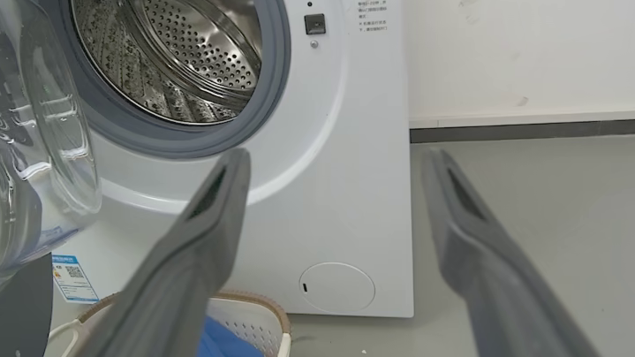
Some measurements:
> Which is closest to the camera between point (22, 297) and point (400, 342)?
point (22, 297)
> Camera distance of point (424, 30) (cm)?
99.7
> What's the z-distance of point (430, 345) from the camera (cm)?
67.4
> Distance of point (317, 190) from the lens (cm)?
56.7
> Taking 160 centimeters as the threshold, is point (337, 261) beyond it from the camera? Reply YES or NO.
NO
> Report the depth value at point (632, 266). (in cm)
73.0
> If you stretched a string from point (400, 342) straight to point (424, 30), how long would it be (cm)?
68.7
